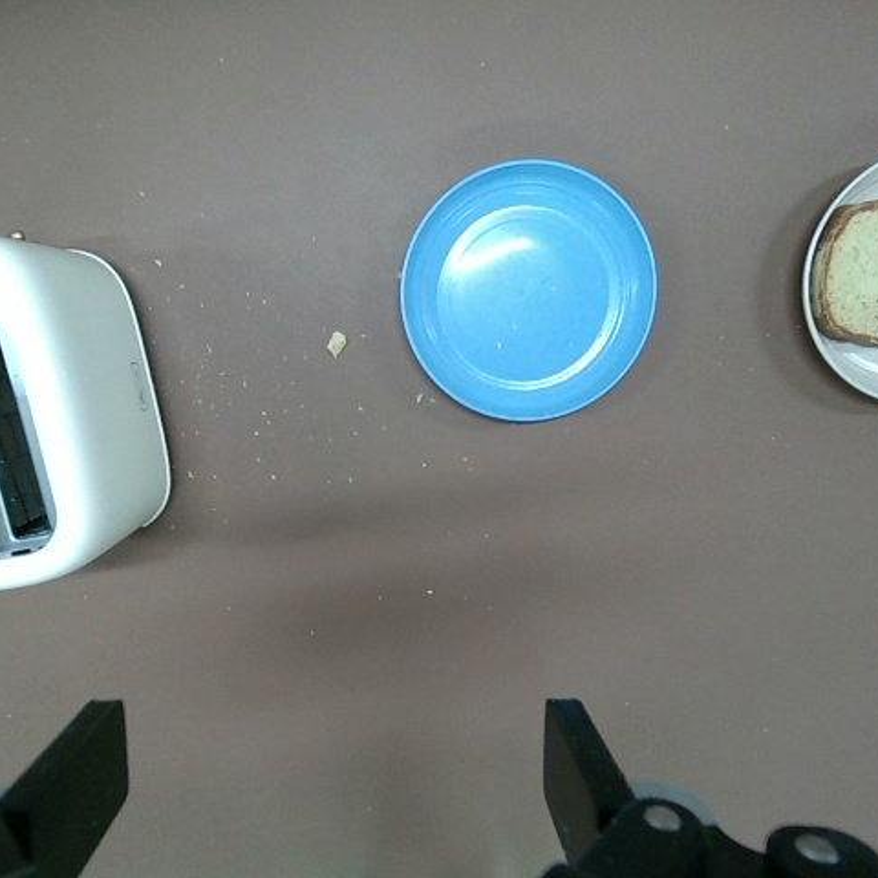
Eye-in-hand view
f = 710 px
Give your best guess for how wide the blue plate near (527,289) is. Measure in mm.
About 201 millimetres
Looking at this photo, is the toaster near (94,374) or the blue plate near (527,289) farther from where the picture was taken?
The blue plate
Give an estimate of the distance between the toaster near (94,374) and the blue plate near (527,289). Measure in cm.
About 33.1 centimetres
